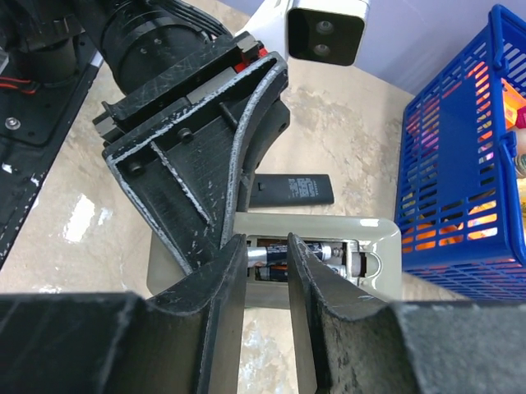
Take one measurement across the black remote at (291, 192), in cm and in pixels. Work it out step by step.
Actual size ≈ 4.5 cm
Opposite edges: (291, 174), (291, 206)
Size in pixels = 206 − 174 = 32 px
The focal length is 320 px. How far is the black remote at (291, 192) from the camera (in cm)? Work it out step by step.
Distance from the camera = focal length × actual size ÷ size in pixels = 320 × 4.5 ÷ 32 = 45.0 cm
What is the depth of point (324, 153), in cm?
51.2
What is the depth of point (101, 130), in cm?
14.6
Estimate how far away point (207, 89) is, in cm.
16.0
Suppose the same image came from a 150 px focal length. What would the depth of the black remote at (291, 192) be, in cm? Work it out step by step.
Distance from the camera = focal length × actual size ÷ size in pixels = 150 × 4.5 ÷ 32 = 21.1 cm
